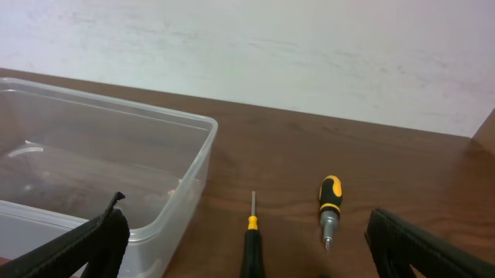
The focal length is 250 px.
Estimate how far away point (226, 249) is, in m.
0.276
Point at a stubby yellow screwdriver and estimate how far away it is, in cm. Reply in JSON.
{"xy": [330, 189], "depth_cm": 34.4}
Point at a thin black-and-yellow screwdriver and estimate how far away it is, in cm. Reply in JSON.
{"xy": [250, 262], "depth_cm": 25.6}
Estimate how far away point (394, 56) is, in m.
0.543
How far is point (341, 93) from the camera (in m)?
0.595
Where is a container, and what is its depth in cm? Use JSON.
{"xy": [91, 145], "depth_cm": 35.3}
